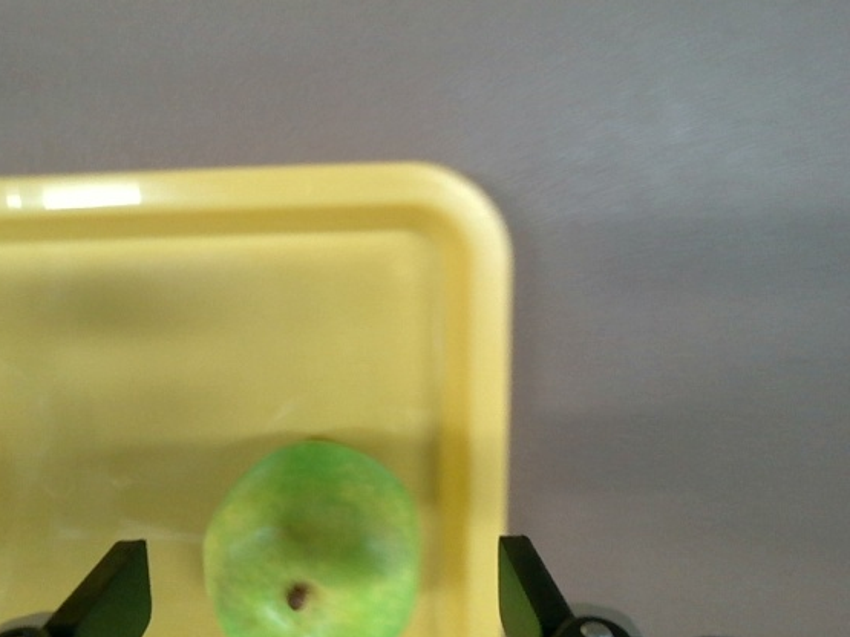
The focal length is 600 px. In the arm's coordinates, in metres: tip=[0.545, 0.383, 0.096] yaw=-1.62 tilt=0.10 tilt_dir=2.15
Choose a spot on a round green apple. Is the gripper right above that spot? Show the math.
Round green apple: pixel (310, 544)
Where the gripper would land: (344, 472)
Gap right in the picture: about -0.009 m
Gap up in the picture: about -0.016 m
Picture right, in the arm's axes = (cos(yaw), sin(yaw)) = (cos(-1.62), sin(-1.62)) = (-0.049, -0.999)
Picture up, in the arm's axes = (-sin(yaw), cos(yaw)) = (0.999, -0.049)
Move = gap right * picture right + gap up * picture up = -0.009 * (-0.049, -0.999) + (-0.016) * (0.999, -0.049) = (-0.016, 0.010) m
Goal = tip + move = (0.545, 0.383) + (-0.016, 0.010) = (0.529, 0.393) m
Length of the move = sqrt((-0.016)^2 + 0.010^2) = 0.019 m
Lined up (within 0.02 m)? 0.019 < 0.02, so yes
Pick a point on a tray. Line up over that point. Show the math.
Tray: pixel (95, 345)
Where the gripper would land: (344, 472)
Gap right in the picture: about -0.111 m
Gap up in the picture: about 0.040 m
Picture right, in the arm's axes = (cos(yaw), sin(yaw)) = (cos(-1.62), sin(-1.62)) = (-0.049, -0.999)
Picture up, in the arm's axes = (-sin(yaw), cos(yaw)) = (0.999, -0.049)
Move = gap right * picture right + gap up * picture up = -0.111 * (-0.049, -0.999) + 0.040 * (0.999, -0.049) = (0.045, 0.109) m
Goal = tip + move = (0.545, 0.383) + (0.045, 0.109) = (0.590, 0.492) m
Length of the move = sqrt(0.045^2 + 0.109^2) = 0.118 m
Lined up before moving (within 0.02 m)? 0.118 >= 0.02, so no
